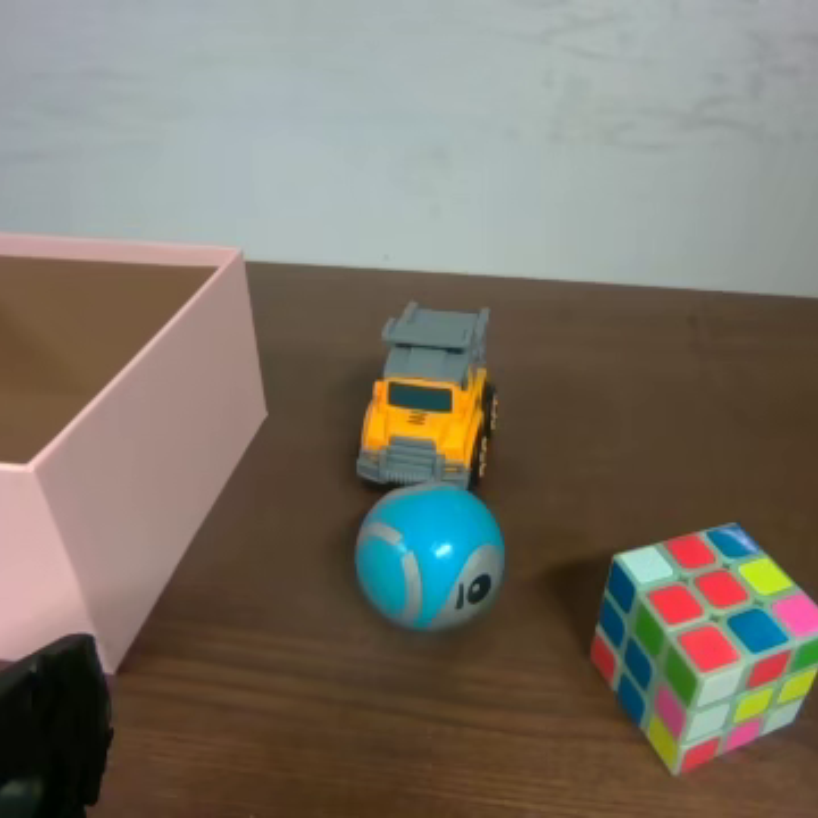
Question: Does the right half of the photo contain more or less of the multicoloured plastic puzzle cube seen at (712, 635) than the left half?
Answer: more

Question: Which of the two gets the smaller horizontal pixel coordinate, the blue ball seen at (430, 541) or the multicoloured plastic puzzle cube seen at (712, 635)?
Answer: the blue ball

